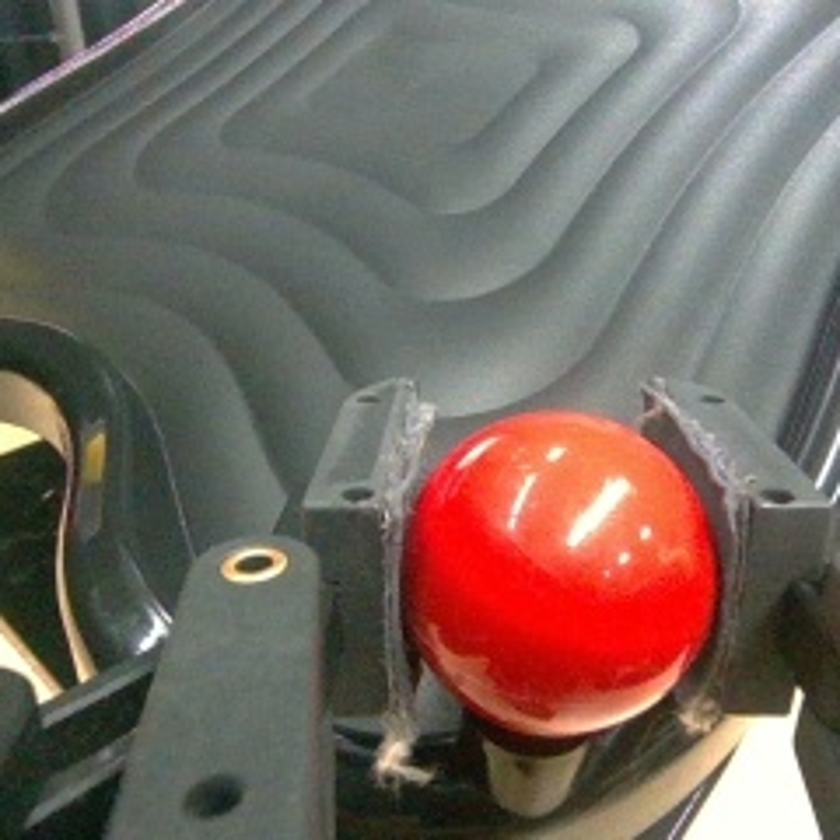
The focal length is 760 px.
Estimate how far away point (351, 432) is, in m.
0.092
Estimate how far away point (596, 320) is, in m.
0.170
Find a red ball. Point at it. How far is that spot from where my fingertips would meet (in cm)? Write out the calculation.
Where the fingertips would meet: pixel (527, 471), depth ≈ 11.4 cm
Red ball: pixel (561, 568), depth ≈ 7.3 cm
Ahead = object depth - fingertip depth = 7.3 - 11.4 = -4.1 cm
Right of the fingertips ≈ 0.0 cm
Down from the fingertips ≈ 0.7 cm
Straight-line distance = √(ahead² + right² + down²) = √((-4.1)² + 0.0² + 0.7²) = 4.2 cm
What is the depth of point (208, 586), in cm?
6.9
